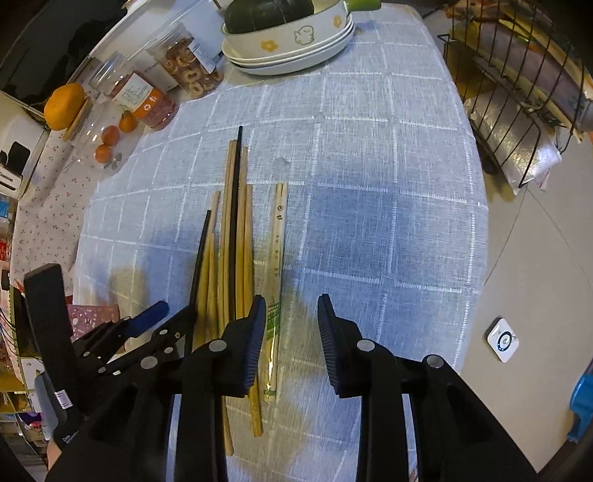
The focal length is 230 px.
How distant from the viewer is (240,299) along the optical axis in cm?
18.4

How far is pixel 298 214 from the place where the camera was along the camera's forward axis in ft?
0.62

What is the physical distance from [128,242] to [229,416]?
24.6 cm

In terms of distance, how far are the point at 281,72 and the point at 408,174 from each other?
0.18 m

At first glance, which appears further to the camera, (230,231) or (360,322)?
(230,231)

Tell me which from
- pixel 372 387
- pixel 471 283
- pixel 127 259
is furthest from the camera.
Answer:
pixel 127 259

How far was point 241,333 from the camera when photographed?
0.276ft

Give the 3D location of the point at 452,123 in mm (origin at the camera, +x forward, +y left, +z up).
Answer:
(160, -149, 112)

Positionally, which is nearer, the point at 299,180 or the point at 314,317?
the point at 314,317

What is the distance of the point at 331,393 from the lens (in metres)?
0.15

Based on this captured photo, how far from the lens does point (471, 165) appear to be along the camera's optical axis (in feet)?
0.50

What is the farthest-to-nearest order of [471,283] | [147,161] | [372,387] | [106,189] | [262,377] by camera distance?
[106,189], [147,161], [262,377], [471,283], [372,387]

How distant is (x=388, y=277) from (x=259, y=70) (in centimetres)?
25.4

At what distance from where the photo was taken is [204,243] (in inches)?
8.27

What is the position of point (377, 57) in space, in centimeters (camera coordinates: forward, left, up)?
(19.5, -9.6, 21.6)

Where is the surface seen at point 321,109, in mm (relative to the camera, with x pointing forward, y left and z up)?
(201, -25, 130)

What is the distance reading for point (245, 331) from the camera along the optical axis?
8.5 cm

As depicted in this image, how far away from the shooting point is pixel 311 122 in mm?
201

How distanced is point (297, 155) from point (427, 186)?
0.12 m

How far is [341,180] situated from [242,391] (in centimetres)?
16.6

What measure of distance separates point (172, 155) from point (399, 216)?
0.885 ft

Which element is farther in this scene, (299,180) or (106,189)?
(106,189)

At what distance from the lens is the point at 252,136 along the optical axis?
0.22 meters
